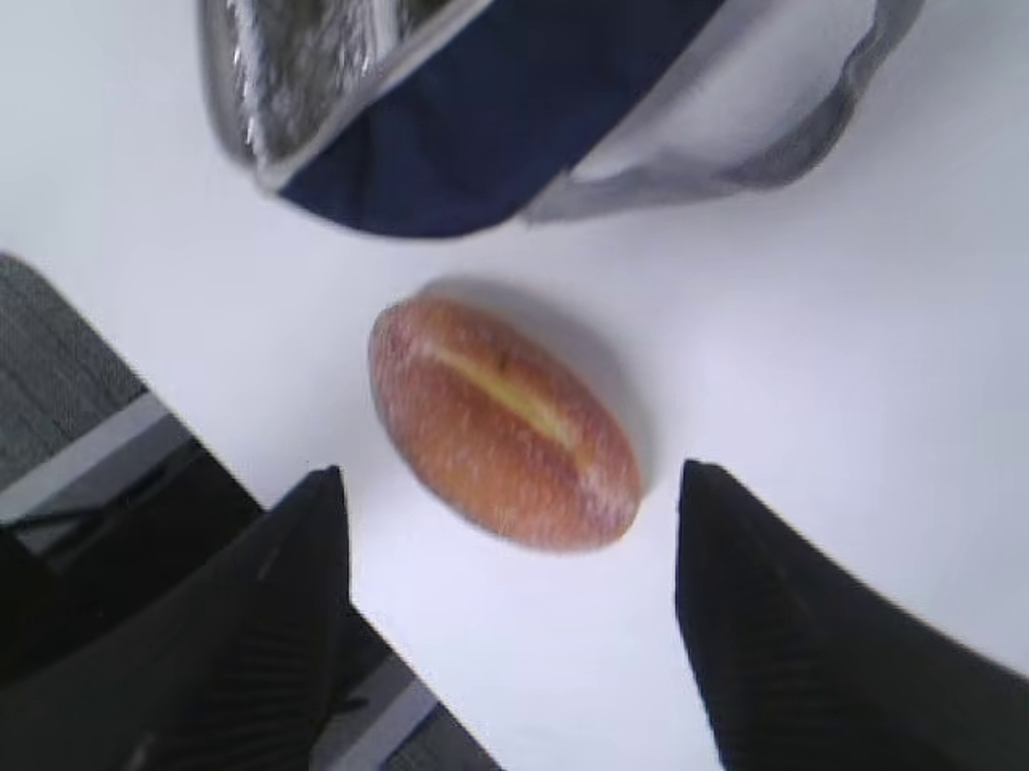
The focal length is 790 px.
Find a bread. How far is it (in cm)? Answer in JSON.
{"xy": [491, 421], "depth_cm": 25.9}
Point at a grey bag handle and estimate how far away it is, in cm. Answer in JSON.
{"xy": [672, 177], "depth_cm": 29.4}
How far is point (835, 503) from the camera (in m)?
0.30
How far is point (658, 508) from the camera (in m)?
0.31
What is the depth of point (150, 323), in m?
0.34
